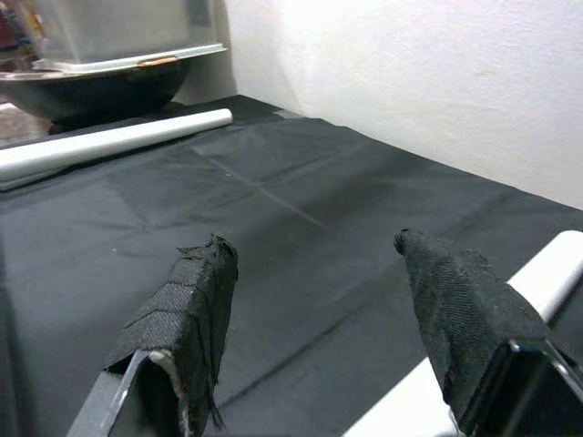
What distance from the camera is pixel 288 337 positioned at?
0.796 ft

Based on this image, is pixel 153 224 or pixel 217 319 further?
pixel 153 224

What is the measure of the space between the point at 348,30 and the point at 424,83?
148 mm

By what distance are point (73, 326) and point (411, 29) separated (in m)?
0.492

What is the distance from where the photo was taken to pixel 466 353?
0.228ft

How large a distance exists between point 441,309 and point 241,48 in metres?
0.770

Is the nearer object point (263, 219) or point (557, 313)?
point (557, 313)

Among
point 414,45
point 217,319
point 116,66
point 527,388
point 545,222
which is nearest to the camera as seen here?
point 527,388

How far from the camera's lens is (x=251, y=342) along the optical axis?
0.239 m

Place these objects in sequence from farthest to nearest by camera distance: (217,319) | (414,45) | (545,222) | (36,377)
(414,45)
(545,222)
(36,377)
(217,319)

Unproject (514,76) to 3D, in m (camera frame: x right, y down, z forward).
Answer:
(0.246, -0.158, 0.412)

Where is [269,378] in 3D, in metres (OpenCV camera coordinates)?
(-0.015, 0.094, 0.218)

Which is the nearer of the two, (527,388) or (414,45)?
(527,388)

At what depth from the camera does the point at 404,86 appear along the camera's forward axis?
1.680ft

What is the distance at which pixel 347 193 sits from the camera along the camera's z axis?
1.325ft

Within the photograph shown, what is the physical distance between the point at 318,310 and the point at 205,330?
0.640ft

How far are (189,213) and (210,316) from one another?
1.040 feet

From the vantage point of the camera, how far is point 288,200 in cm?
39.4

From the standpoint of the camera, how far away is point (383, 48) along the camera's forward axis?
51.4 cm

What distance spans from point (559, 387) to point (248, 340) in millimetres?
206

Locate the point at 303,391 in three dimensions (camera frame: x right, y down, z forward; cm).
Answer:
(0.5, 9.8, 20.9)

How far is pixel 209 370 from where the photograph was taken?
7.7cm

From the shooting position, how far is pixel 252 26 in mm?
697
